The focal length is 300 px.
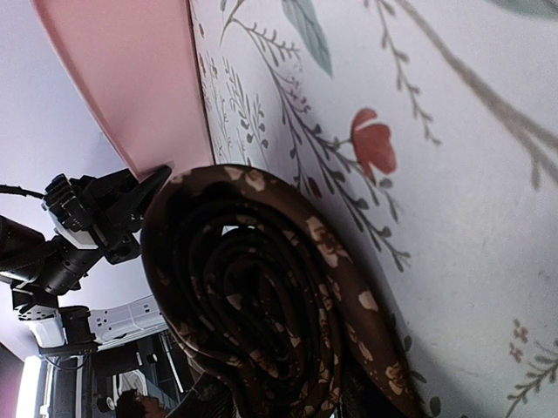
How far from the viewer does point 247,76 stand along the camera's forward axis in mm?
93

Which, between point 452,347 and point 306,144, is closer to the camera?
point 452,347

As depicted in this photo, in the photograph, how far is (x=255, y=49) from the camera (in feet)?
0.252

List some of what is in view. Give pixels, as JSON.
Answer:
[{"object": "brown tie", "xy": [261, 305]}]

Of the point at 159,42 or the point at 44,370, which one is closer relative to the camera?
the point at 159,42

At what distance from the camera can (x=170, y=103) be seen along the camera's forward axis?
0.720ft

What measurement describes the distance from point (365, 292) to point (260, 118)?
67mm

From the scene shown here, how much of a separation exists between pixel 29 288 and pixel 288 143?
14.18 inches

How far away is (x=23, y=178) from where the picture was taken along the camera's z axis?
1.675ft

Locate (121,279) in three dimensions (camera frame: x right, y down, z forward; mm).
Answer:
(-438, 202, 726)

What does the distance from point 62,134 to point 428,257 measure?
27.98 inches

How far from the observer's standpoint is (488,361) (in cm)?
3.1

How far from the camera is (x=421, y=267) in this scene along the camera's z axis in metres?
0.042

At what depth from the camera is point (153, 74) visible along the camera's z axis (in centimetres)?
18.2

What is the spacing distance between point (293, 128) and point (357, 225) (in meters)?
0.030

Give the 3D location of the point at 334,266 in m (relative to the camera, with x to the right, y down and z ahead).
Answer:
(0.011, 0.013, 0.061)

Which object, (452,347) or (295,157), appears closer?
(452,347)

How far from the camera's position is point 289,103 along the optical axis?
69 mm
